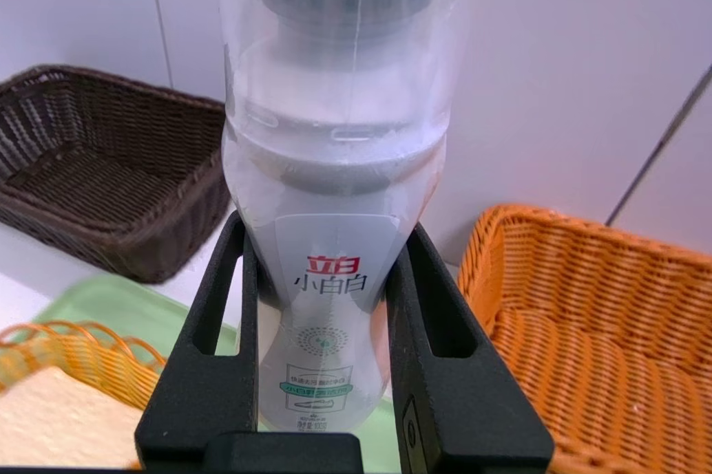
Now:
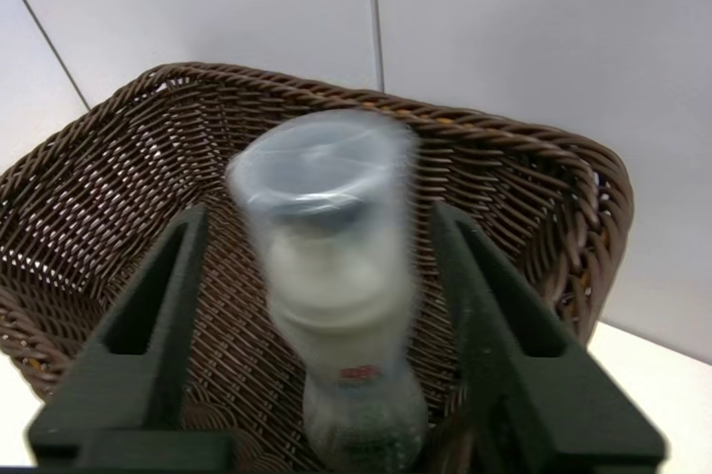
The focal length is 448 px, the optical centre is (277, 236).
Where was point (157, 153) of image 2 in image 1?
[37, 119]
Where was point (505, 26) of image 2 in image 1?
[214, 61]
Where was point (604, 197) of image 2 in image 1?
hidden
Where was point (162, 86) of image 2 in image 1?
[43, 76]
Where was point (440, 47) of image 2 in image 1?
[193, 68]
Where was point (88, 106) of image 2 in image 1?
out of view
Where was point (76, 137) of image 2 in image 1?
out of view
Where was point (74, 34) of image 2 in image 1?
out of view
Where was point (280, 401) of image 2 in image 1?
hidden
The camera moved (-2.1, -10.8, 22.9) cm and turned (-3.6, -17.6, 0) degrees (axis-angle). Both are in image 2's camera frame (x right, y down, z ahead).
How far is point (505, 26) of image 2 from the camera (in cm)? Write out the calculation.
In image 1: (214, 61)
Lens distortion: small
Without the rotation = (214, 61) rotated by (3.6, 17.6, 0) degrees = (353, 27)
Disparity in x = 353 - 505 = -152 px
Pixels from centre = 353 - 277 = 76 px
Depth = (focal length * move right - pixels from centre * move ahead) / disparity = (448 * (-2.1) - 76 * 22.9) / (-152) = (-940.8 - 1740.4) / (-152) = -2681.2 / (-152) = 17.6 cm
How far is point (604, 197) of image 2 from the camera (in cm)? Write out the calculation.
In image 1: hidden, so can't triangulate
Estimated depth: about 15.9 cm
